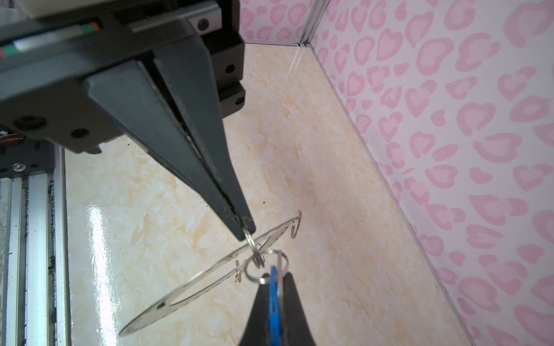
Of the surface at (149, 182) and the surface at (465, 291), which sits deeper in the scene?
the surface at (465, 291)
Which has the larger distance to the camera, the surface at (406, 110) or the surface at (479, 201)?
the surface at (406, 110)
What's the 3D distance the surface at (406, 110) to the surface at (465, 291)? No need to be exact. Spell it out.
four hundred forty-nine millimetres
So how far away from us is the surface at (349, 224) in this picture? No need to be exact. Spell it out.
four hundred eighty-three millimetres
If you measured straight from the surface at (479, 201) to the surface at (149, 182) with a ruler, what would you get? No need to be exact. Spell it out.
six hundred ninety-six millimetres
If I drew a straight line from the surface at (424, 232) to the surface at (218, 212), how long would it be? No need to be exact. Spell it out.
six hundred forty-seven millimetres
Which object has the greater depth, the surface at (424, 232) or the surface at (218, 212)?
the surface at (424, 232)
